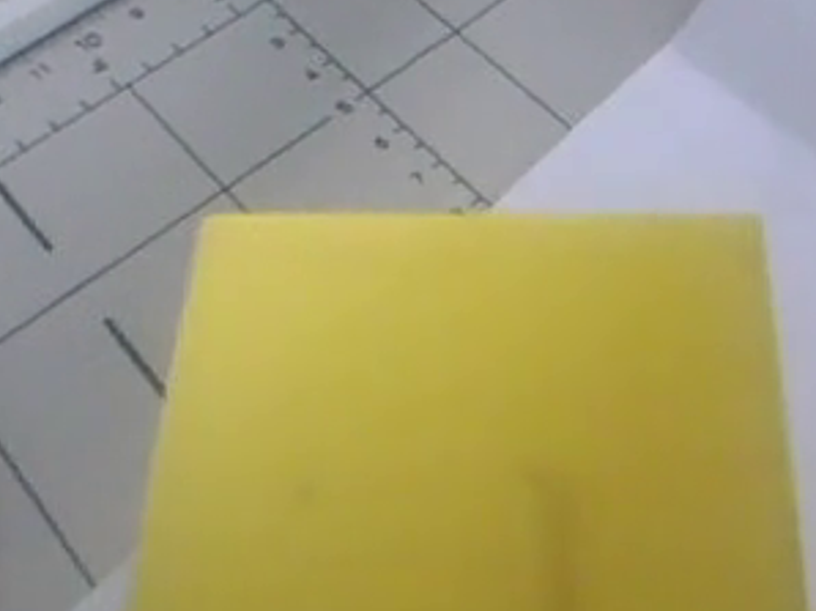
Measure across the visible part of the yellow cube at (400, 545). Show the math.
Physical span ≈ 5.9 cm
Edge pixels: (141, 545), (798, 545)
Span in pixels = 798 - 141 = 657 px
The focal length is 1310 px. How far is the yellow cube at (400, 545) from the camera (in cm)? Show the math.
Distance = focal length × physical span / span in pixels = 1310 × 5.9 / 657 = 11.8 cm
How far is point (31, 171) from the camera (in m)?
0.223
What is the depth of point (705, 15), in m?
0.229
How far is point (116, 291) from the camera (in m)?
0.208
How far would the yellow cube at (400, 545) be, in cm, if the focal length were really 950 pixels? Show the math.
Distance = focal length × physical span / span in pixels = 950 × 5.9 / 657 = 8.5 cm
